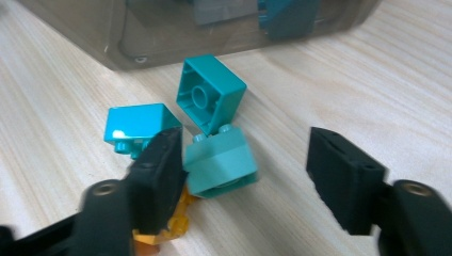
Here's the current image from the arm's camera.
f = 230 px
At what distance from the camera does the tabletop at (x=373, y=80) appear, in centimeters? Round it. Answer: ~14 cm.
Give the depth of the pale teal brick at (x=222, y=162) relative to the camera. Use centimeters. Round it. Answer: ~10 cm.
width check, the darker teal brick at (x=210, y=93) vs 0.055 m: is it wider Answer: No.
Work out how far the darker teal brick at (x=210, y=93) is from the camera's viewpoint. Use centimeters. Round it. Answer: ~12 cm.
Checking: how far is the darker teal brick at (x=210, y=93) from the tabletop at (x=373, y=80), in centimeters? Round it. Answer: ~10 cm.
